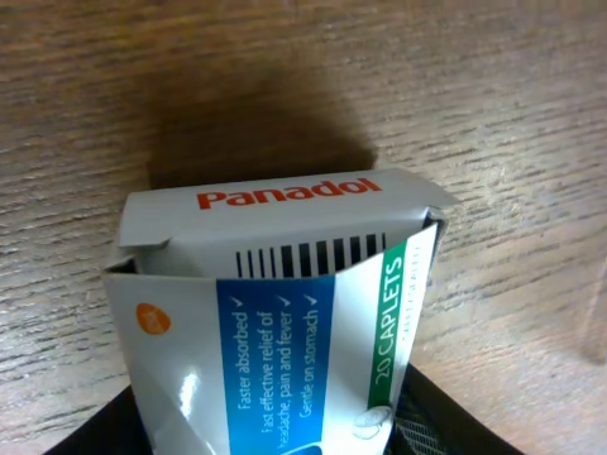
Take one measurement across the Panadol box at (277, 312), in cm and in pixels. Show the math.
Physical size ≈ 4.4 cm
Opposite edges: (111, 312), (419, 312)
Size in pixels = 419 - 111 = 308 px
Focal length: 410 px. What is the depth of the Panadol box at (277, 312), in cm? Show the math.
Distance = focal length × physical size / size in pixels = 410 × 4.4 / 308 = 5.9 cm
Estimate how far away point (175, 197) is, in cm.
6.5
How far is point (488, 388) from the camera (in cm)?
13.6
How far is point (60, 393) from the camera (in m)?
0.093
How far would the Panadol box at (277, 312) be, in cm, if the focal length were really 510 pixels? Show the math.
Distance = focal length × physical size / size in pixels = 510 × 4.4 / 308 = 7.3 cm
